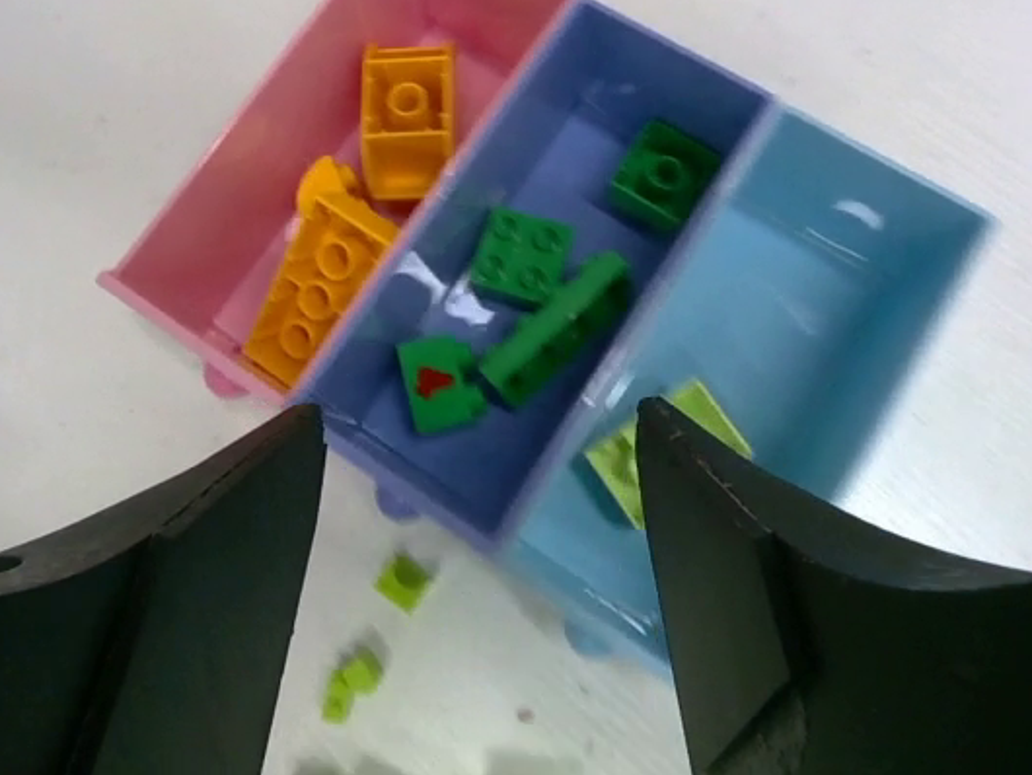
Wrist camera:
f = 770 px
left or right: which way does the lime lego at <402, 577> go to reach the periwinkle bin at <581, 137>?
right

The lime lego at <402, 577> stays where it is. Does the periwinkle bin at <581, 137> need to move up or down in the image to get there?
down

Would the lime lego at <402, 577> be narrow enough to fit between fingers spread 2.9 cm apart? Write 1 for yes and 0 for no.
1

